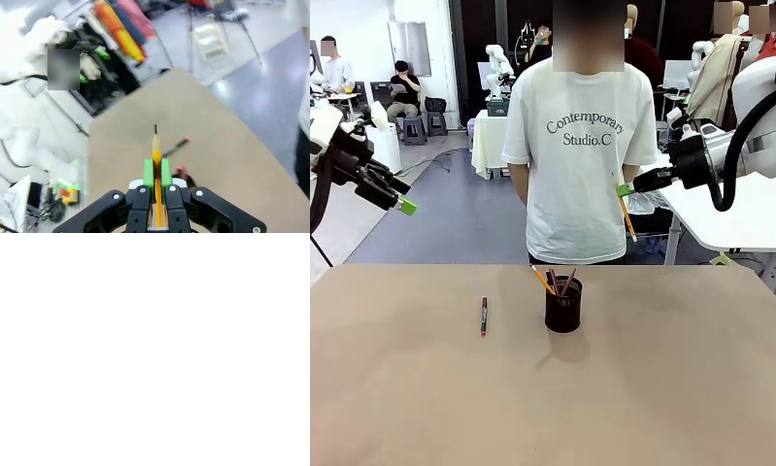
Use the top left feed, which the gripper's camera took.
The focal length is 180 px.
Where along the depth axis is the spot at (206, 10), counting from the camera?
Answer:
around 4.152 meters
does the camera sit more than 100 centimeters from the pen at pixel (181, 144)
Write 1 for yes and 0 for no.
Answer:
0
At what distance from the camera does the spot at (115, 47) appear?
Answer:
around 1.787 meters
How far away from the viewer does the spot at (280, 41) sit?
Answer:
around 2.095 meters
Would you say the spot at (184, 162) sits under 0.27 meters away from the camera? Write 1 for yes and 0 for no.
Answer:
0
